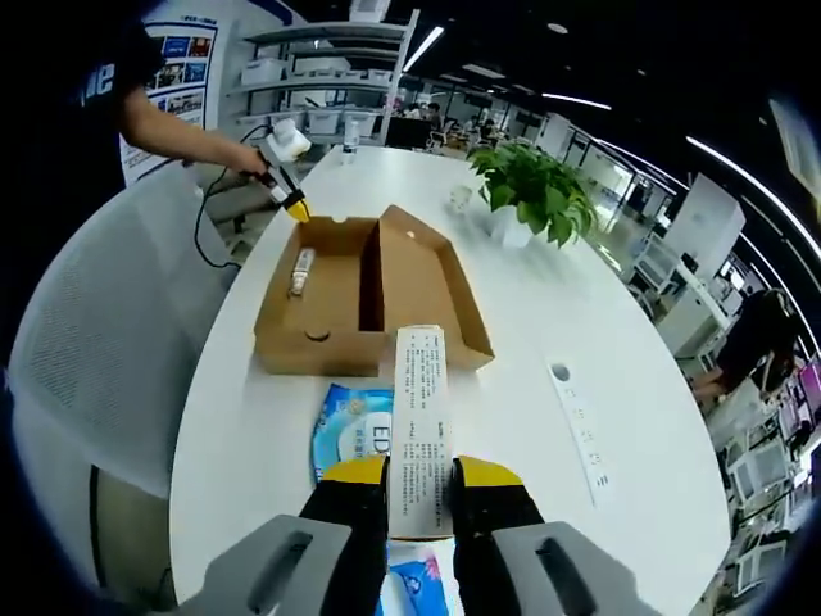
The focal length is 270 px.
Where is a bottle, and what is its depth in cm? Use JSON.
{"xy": [352, 127], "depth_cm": 90.5}
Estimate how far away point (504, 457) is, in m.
0.319
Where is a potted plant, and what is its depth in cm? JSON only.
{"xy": [534, 193], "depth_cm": 56.4}
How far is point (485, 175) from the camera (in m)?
0.662
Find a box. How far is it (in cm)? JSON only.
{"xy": [386, 275], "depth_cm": 37.4}
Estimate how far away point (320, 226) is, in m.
0.466
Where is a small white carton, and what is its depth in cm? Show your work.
Location: (420, 435)
Opposite edges: (391, 433), (449, 433)
Apparent size = 449 − 391 = 58 px
True size ≈ 2.6 cm
Distance = focal length × true size ÷ apparent size = 270 × 2.6 ÷ 58 = 12.1 cm
